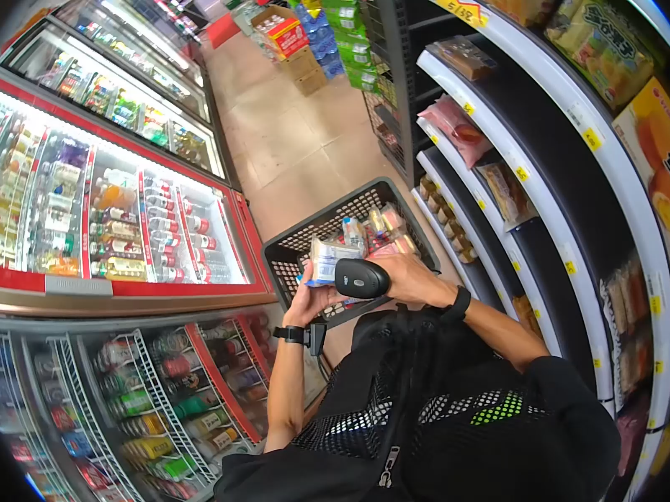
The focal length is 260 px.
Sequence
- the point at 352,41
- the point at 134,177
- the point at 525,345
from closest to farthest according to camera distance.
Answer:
the point at 525,345
the point at 352,41
the point at 134,177

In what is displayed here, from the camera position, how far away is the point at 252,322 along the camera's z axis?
131.8 centimetres

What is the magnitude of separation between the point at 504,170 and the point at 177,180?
144.0 cm

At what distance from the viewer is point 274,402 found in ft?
1.358

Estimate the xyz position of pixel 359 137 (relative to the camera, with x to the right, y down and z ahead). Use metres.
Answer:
(0.170, -0.785, 1.653)

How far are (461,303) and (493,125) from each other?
0.332m

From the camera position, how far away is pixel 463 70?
1.195 feet

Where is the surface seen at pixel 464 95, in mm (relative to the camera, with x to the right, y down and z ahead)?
(257, -309, 397)

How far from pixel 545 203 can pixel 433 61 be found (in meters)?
0.371

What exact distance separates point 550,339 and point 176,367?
5.425 feet

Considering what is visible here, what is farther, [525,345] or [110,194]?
[110,194]

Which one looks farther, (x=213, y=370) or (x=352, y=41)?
(x=213, y=370)

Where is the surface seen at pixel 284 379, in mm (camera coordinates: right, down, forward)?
(-98, 248, 447)

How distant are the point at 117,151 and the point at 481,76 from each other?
1.316 meters

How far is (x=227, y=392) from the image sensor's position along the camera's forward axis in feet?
2.537

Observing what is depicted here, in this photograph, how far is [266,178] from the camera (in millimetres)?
1782

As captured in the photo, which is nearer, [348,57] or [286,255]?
[348,57]

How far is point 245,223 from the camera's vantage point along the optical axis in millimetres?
1570

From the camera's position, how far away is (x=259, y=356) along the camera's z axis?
3.537 ft

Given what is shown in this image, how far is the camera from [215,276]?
1304 millimetres

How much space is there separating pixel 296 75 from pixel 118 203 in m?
1.440

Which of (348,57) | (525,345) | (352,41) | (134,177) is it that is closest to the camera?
(525,345)

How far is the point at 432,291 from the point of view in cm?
37.0
